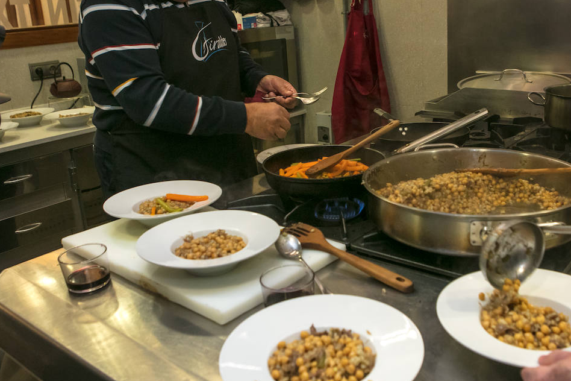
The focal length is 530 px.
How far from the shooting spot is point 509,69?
9.32 feet

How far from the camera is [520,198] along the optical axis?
4.14ft

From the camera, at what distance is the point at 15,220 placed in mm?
2653

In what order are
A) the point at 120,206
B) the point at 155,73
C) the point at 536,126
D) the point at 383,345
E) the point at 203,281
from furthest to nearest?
the point at 536,126 > the point at 155,73 > the point at 120,206 > the point at 203,281 > the point at 383,345

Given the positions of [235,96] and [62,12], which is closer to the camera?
[235,96]

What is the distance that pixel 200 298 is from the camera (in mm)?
1041

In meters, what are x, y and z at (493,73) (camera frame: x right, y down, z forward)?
(1.10, -0.62, 2.71)

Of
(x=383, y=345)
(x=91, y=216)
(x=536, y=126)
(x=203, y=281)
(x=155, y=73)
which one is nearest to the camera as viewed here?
(x=383, y=345)

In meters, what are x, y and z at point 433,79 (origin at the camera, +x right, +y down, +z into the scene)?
(1.00, -0.75, 3.50)

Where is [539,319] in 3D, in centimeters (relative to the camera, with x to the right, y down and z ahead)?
(39, 20, 81)

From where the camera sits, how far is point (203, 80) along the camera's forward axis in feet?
6.55

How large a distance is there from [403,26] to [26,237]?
258cm

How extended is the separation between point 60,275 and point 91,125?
5.93ft

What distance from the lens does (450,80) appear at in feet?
11.0

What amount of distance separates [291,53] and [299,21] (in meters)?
0.27

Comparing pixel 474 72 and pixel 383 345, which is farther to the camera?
pixel 474 72

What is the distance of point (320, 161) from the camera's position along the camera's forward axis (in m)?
1.48

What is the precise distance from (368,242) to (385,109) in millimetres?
2609

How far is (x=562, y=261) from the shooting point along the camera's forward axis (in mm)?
1064

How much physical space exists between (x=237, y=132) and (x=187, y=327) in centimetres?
90

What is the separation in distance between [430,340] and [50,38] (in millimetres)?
3164

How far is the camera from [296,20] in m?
4.09

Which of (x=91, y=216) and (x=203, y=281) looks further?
(x=91, y=216)
